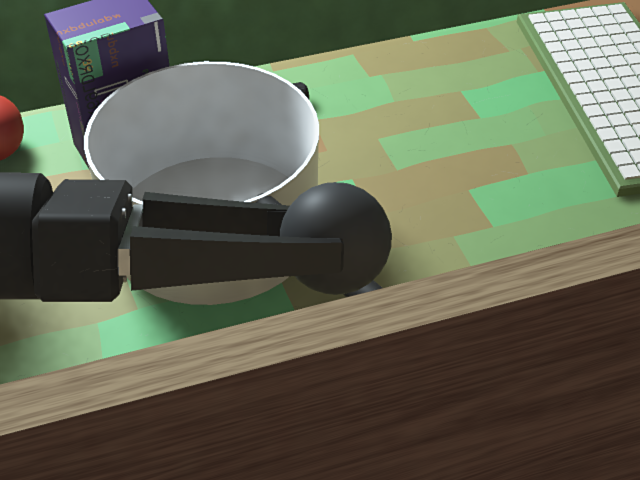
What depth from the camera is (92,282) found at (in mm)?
476

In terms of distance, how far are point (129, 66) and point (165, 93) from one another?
0.135 feet

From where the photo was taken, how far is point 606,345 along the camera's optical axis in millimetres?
401

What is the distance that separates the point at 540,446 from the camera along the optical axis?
0.440 m

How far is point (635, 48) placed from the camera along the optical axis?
1.145 meters

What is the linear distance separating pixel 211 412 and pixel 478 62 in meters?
0.868

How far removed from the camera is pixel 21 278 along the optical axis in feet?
1.606

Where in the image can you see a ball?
(347, 223)

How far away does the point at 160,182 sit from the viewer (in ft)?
3.319

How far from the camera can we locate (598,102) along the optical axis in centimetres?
107.7

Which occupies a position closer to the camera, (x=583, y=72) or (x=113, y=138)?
(x=113, y=138)

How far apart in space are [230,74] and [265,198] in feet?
0.606

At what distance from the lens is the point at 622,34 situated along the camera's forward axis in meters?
1.159

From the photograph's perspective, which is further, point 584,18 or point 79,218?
point 584,18

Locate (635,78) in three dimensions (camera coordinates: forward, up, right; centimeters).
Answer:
(110.2, 17.1, 33.3)

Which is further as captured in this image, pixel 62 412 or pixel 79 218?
pixel 79 218

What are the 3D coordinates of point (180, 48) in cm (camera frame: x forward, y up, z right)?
(149.4, 27.4, -20.0)

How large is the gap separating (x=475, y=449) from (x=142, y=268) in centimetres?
16.8
